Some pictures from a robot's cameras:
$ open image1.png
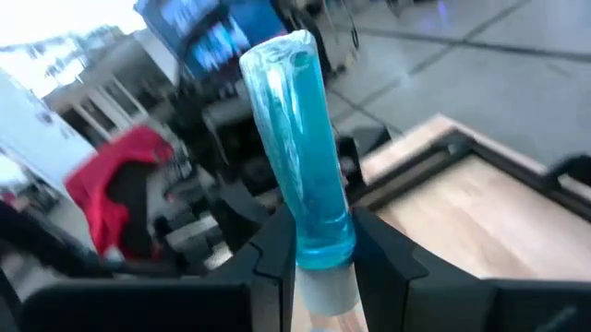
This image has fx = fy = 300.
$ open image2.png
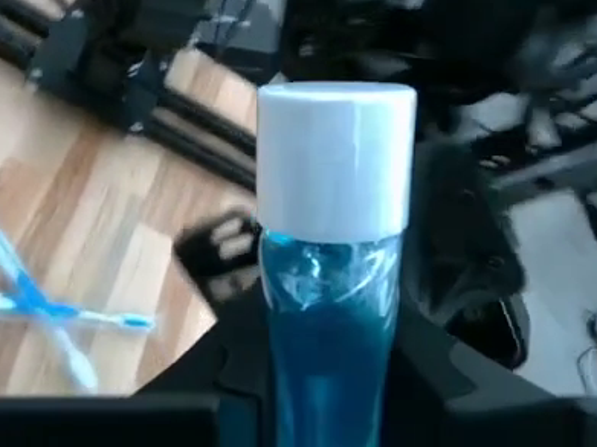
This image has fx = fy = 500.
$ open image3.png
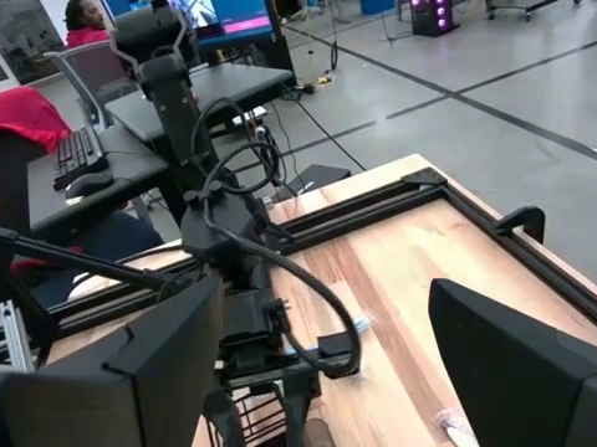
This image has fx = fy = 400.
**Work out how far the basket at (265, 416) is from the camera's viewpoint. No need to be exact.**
0.46 m

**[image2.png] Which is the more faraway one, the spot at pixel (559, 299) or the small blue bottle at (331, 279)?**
the spot at pixel (559, 299)

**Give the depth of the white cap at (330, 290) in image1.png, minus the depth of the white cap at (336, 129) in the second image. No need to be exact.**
0.03 m

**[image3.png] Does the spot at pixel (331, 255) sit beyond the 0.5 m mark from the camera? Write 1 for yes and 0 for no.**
1

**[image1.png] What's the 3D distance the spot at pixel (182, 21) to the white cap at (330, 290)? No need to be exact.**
1.18 m

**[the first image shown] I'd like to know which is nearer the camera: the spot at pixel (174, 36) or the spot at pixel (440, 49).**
the spot at pixel (174, 36)

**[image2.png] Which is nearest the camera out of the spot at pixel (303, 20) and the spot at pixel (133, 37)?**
the spot at pixel (303, 20)

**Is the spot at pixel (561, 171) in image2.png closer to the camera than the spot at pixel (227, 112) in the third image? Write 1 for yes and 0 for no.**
1

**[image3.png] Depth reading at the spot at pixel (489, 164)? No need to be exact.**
2.31 m

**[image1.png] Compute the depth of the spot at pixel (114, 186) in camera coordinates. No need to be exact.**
1.42 m

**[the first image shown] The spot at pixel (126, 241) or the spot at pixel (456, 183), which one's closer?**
the spot at pixel (456, 183)

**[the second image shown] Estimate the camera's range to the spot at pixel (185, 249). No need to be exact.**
0.20 m

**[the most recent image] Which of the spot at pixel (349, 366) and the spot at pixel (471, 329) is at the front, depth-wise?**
the spot at pixel (471, 329)

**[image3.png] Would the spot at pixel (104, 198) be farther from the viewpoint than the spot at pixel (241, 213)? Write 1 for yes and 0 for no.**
1

